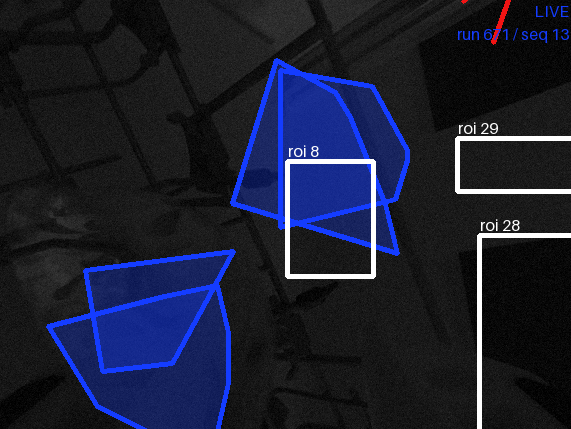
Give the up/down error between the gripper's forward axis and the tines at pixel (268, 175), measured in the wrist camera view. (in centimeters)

Up 1.7 centimetres.

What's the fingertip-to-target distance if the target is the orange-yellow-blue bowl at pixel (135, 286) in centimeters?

Approximately 9.8 centimetres.

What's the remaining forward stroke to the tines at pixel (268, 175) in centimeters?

Approximately 7.9 centimetres.

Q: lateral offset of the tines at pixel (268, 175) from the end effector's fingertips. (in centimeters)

Left 0.9 centimetres.

